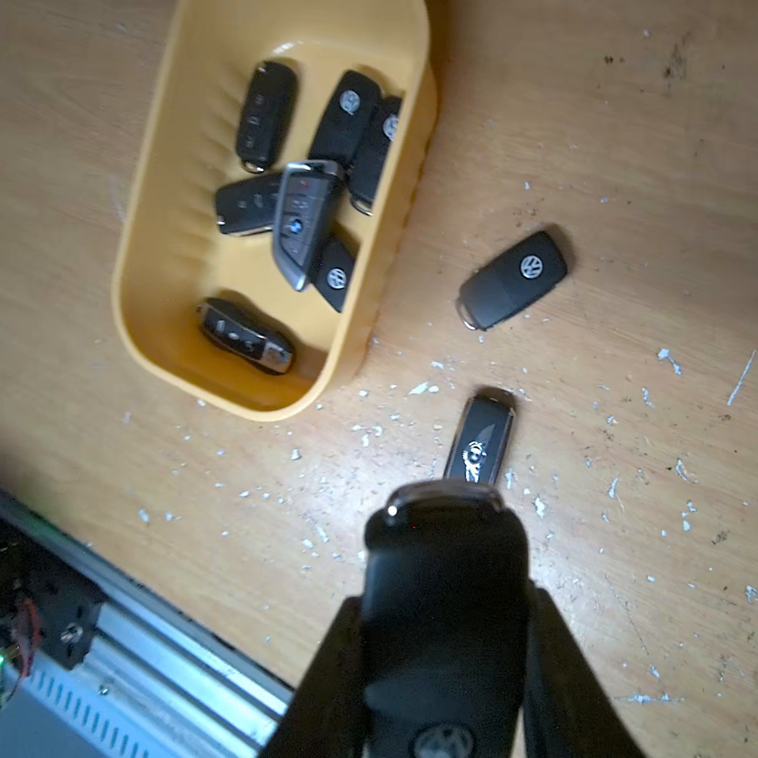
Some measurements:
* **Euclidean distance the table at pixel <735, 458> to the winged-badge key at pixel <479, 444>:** 14.4 centimetres
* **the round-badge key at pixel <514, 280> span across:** 3.4 centimetres
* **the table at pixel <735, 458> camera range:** 24.0 centimetres
